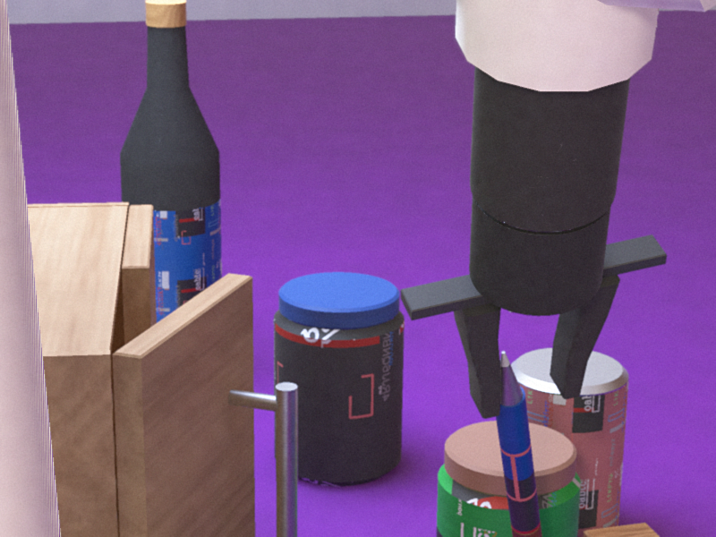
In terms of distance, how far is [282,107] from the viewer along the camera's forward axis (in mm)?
2243

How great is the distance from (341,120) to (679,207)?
61.5 centimetres

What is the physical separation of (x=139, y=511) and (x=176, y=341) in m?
0.08

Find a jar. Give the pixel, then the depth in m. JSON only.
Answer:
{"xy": [484, 487], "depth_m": 0.789}

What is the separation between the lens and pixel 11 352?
9.86 inches

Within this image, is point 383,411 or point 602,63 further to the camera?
point 383,411

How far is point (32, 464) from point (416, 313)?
1.163ft

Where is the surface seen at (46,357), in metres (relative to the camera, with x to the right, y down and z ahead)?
(-0.135, 0.039, 0.640)

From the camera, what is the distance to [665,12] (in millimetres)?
3340

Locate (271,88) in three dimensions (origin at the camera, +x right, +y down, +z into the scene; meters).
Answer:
(-0.140, -0.293, 2.396)

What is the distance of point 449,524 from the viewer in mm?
808

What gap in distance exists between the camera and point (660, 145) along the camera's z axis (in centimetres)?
202.5

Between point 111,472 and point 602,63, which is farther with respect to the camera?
point 111,472

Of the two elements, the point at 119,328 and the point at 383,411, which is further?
the point at 383,411

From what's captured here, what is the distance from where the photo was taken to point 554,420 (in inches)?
35.16

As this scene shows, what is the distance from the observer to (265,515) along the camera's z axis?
96.2cm

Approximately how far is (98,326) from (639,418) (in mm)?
561

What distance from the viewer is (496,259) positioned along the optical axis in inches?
23.22
